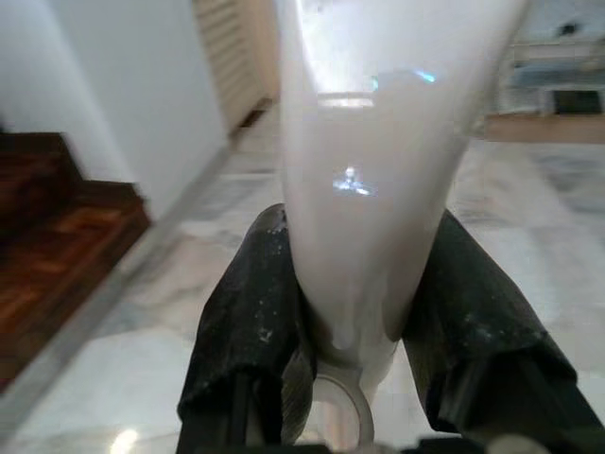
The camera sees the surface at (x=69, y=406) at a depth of 86.5 centimetres.
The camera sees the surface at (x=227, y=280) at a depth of 6.3 centimetres.
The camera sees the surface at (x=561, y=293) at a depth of 92.2 centimetres.
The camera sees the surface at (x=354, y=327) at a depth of 6.2 centimetres.
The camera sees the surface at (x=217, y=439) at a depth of 6.6 centimetres.
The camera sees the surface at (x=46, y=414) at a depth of 85.8 centimetres.
